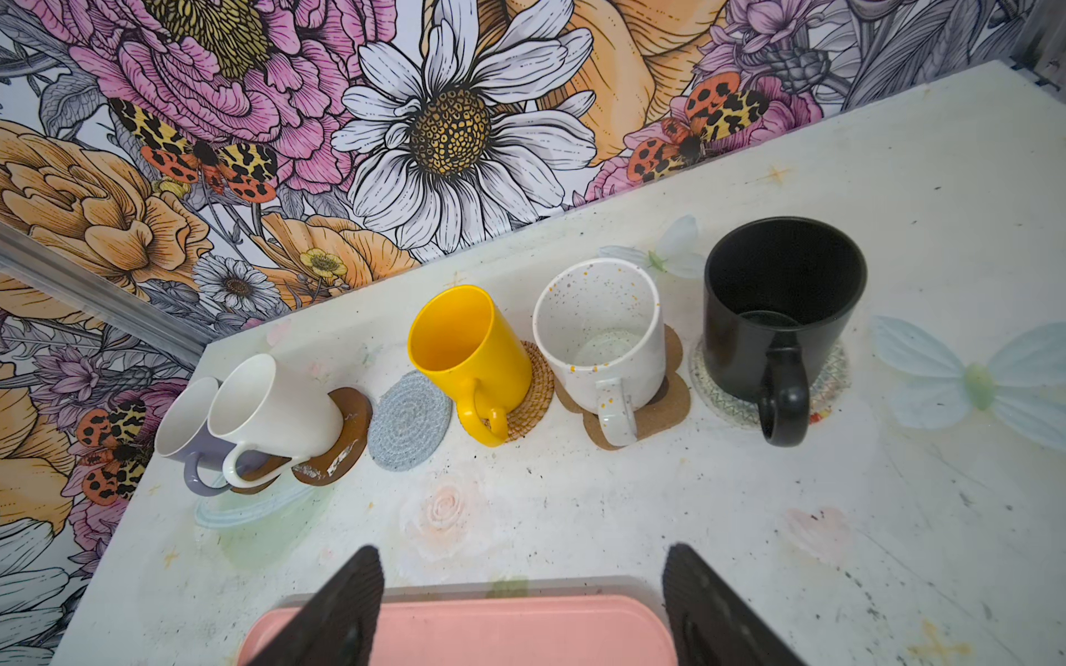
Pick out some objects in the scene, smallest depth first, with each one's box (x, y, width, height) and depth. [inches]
1. pink tray: [238, 596, 438, 70], 9.9 in
2. gray woven coaster: [689, 338, 162, 90], 10.6 in
3. black mug: [702, 217, 165, 229], 10.7 in
4. brown flower-shaped coaster: [555, 326, 136, 125], 12.0 in
5. white mug: [208, 354, 136, 134], 13.3 in
6. white mug: [533, 258, 133, 189], 13.4 in
7. yellow mug: [408, 285, 124, 162], 14.0 in
8. brown flower-shaped coaster: [506, 341, 50, 101], 14.1 in
9. gray woven coaster: [368, 371, 86, 101], 15.9 in
10. brown wooden coaster: [293, 387, 80, 99], 16.1 in
11. purple mug: [155, 377, 115, 120], 16.8 in

